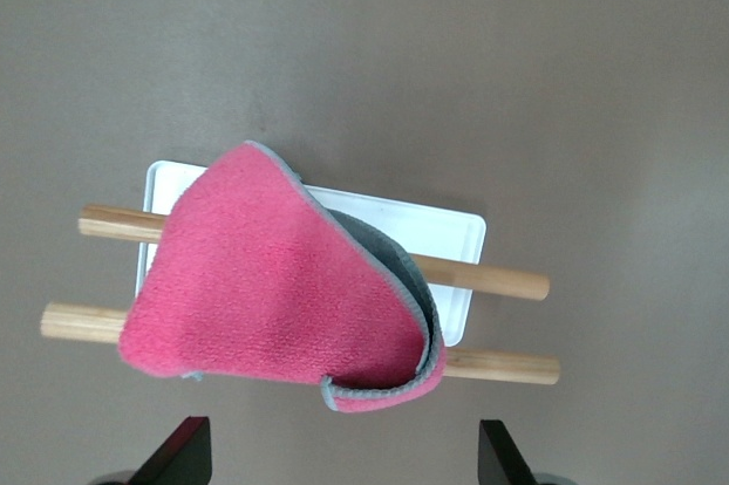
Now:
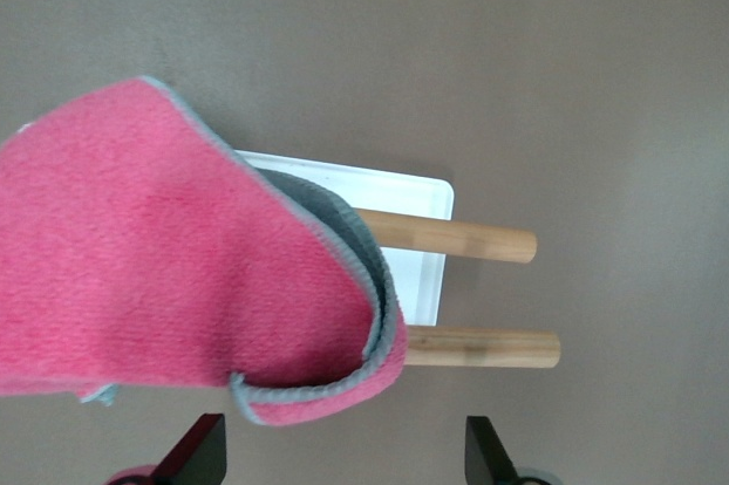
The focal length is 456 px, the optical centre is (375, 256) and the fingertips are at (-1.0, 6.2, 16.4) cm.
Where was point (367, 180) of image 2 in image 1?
[415, 214]
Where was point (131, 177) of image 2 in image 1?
[257, 231]
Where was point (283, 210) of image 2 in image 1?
[363, 261]
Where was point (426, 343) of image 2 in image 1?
[458, 362]
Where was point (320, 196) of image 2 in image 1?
[386, 245]
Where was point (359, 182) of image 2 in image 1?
[408, 215]
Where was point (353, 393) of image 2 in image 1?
[406, 395]
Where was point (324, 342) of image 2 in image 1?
[387, 358]
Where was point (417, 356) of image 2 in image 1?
[452, 370]
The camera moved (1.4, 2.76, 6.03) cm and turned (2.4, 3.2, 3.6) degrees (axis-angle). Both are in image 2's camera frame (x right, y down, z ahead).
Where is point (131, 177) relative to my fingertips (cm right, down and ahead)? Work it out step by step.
Match in image 1: (257, 231)
Lens distortion: small
With the camera's turn undone = (257, 231) rotated by (-2.4, -3.2, -3.6) degrees = (229, 258)
Disparity in x = 229 - 131 = 98 px
Pixels from centre = 229 - 375 = -146 px
Depth = (focal length × move right - pixels from centre × move ahead) / disparity = (456 × 1.4 - (-146) × 6.03) / 98 = (638.4 - (-880.38)) / 98 = 1518.78 / 98 = 15.5 cm
Right of the camera = (x - centre x) × depth / focal length = (131 - 375) × 15.5 / 456 = -8.3 cm
Down from the camera = (y - centre y) × depth / focal length = (177 - 256) × 15.5 / 456 = -2.7 cm
Offset = (right, down, depth) - fingertips = (-8.3, -2.7, 15.5) - (-1.0, 6.2, 16.4) = (-7.3, -8.9, -0.9) cm
Between the fingers? no
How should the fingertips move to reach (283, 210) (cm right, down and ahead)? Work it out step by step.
Match in image 1: (363, 261)
Lens distortion: small
With the camera's turn undone = (363, 261) rotated by (-2.4, -3.2, -3.6) degrees = (338, 282)
Disparity in y = 282 - 210 = 72 px
Pixels from centre = 282 - 256 = 26 px
Depth = (focal length × move down - pixels from centre × move ahead) / disparity = (456 × 2.76 - 26 × 6.03) / 72 = (1258.56 - 156.78) / 72 = 1101.78 / 72 = 15.3 cm
Right of the camera = (x - centre x) × depth / focal length = (283 - 375) × 15.3 / 456 = -3.1 cm
Down from the camera = (y - centre y) × depth / focal length = (210 - 256) × 15.3 / 456 = -1.5 cm
Offset = (right, down, depth) - fingertips = (-3.1, -1.5, 15.3) - (-1.0, 6.2, 16.4) = (-2.1, -7.7, -1.1) cm
Between the fingers? no
